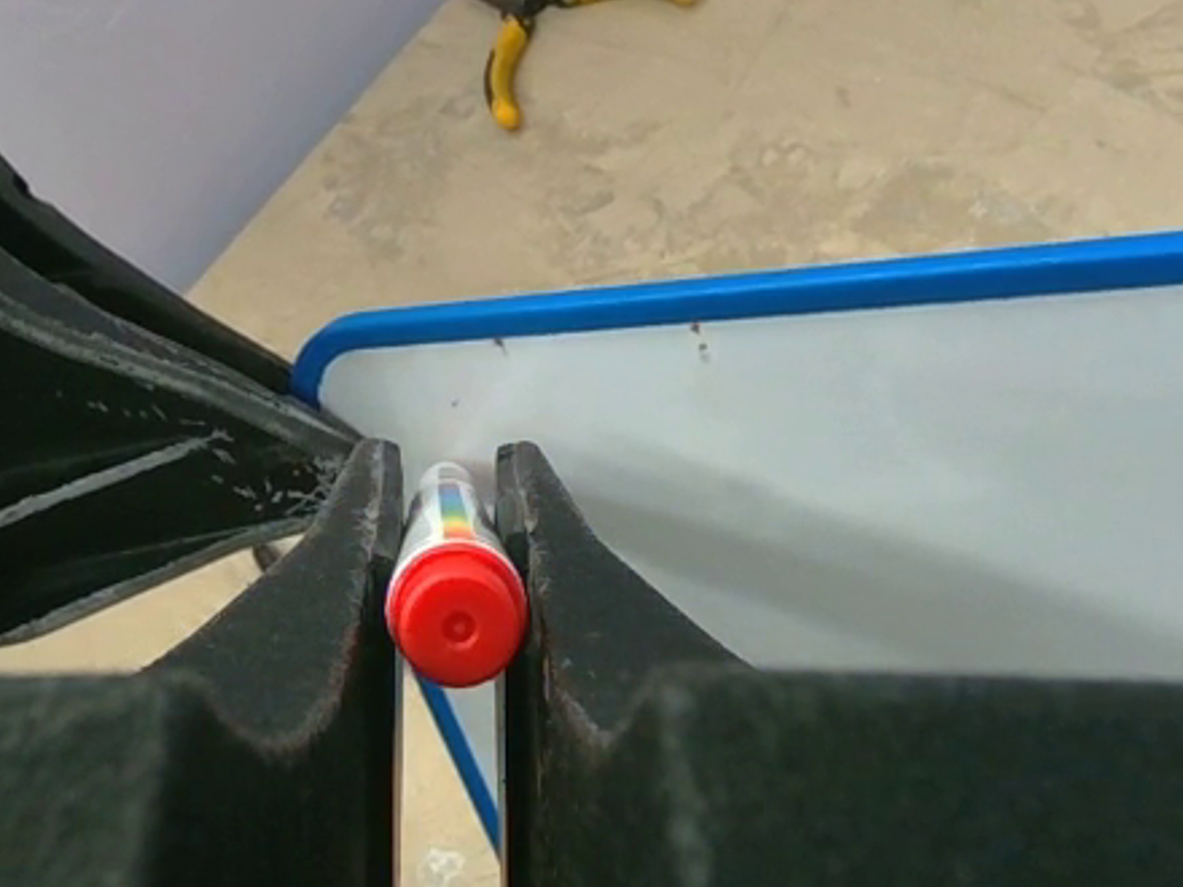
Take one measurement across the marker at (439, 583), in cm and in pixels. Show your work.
True size ≈ 1.0 cm
Edge pixels: (386, 610), (503, 551)
Size in pixels = √((503 − 386)² + (610 − 551)²) = 131 px
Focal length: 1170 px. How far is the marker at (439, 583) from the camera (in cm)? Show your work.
Distance = focal length × true size ÷ size in pixels = 1170 × 1.0 ÷ 131 = 8.9 cm
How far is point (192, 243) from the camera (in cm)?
64.3
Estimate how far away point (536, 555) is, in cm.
10.6
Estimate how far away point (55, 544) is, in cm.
20.3
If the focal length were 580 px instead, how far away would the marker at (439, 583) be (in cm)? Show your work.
Distance = focal length × true size ÷ size in pixels = 580 × 1.0 ÷ 131 = 4.4 cm
